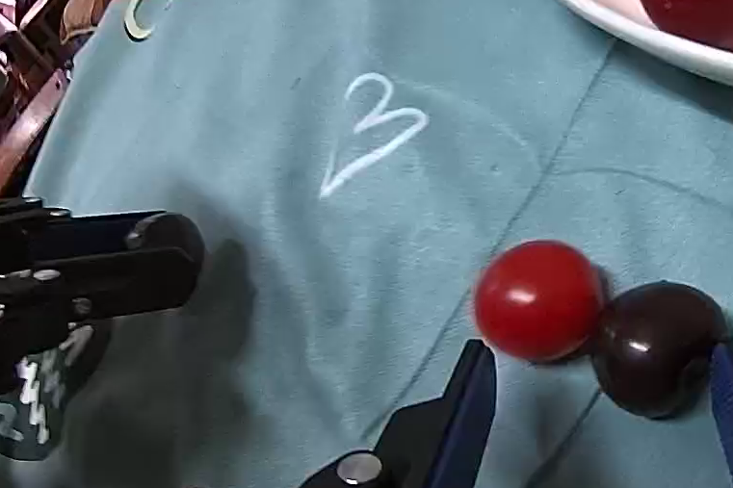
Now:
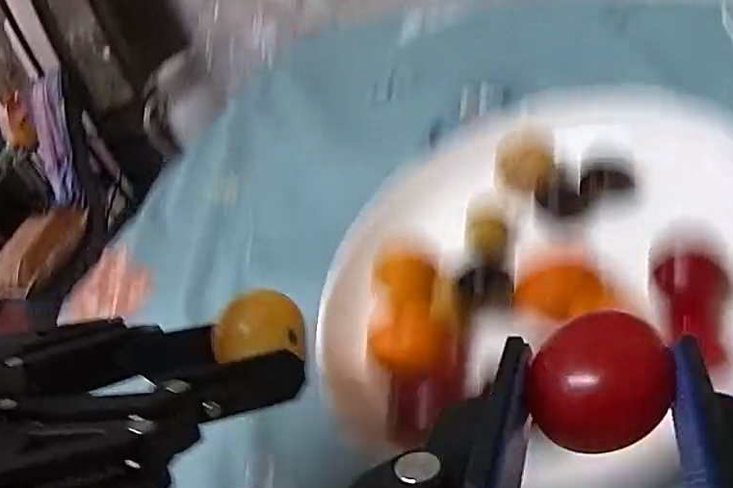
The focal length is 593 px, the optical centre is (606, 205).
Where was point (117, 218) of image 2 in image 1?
out of view
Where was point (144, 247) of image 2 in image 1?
out of view
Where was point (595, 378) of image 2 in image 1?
moved
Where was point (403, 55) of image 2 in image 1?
out of view
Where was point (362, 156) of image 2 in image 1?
out of view
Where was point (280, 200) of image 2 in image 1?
out of view
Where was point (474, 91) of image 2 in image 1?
out of view
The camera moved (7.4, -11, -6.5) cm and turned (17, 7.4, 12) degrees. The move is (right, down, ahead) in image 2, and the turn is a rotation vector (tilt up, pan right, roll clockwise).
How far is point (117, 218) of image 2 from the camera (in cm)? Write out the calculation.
Match in image 1: out of view, so can't triangulate
Depth by eye ≈ 154.8 cm
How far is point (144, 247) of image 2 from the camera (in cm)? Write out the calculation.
Match in image 1: out of view, so can't triangulate
Depth by eye ≈ 44.7 cm
